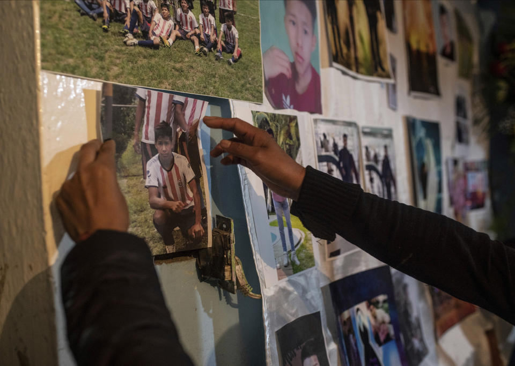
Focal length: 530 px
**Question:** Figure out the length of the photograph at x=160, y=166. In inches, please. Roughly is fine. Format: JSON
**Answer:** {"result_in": 8}

